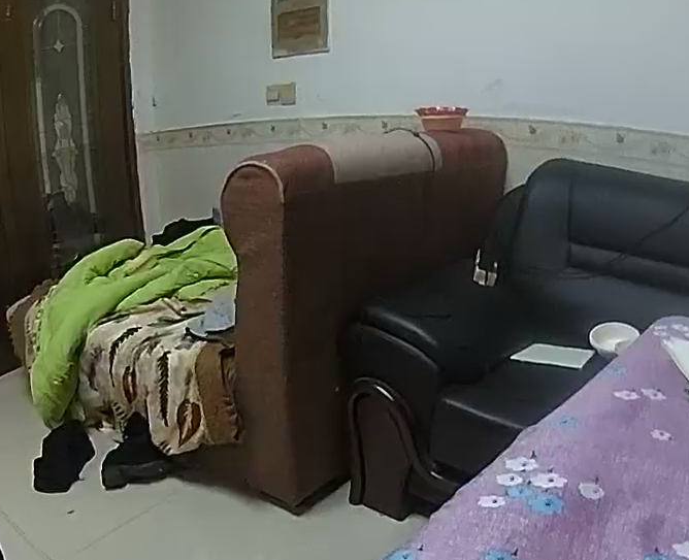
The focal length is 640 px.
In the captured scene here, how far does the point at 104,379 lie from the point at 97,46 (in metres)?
1.991

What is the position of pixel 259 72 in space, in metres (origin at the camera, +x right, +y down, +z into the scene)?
(-0.395, -0.944, 2.757)

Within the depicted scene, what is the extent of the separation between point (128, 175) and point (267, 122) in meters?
1.037

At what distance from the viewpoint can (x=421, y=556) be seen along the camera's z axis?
386 mm

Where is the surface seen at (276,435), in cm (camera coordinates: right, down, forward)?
(-17.3, 38.3, 155.5)

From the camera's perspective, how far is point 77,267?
2.265m

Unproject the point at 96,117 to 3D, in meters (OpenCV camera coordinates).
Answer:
(-1.320, -0.917, 3.157)

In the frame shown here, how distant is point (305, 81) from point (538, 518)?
243.4 cm

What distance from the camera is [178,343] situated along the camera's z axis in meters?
1.776

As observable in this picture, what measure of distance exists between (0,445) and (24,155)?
1.465 m

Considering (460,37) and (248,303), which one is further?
(460,37)

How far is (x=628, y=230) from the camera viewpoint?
1603 millimetres

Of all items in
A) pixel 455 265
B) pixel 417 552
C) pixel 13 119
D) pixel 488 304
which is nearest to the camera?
pixel 417 552

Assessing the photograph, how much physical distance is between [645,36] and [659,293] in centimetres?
82.4

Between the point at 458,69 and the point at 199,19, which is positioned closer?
the point at 458,69

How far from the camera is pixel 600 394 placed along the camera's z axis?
59.8cm

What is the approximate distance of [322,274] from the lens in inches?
58.71

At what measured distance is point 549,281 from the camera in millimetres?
1692

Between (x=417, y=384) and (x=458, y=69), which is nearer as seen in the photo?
(x=417, y=384)

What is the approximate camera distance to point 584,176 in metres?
1.757

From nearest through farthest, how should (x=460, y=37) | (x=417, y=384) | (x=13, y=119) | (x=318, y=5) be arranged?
(x=417, y=384)
(x=460, y=37)
(x=318, y=5)
(x=13, y=119)

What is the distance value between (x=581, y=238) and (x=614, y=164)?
13.99 inches

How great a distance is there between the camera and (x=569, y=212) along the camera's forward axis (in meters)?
1.722
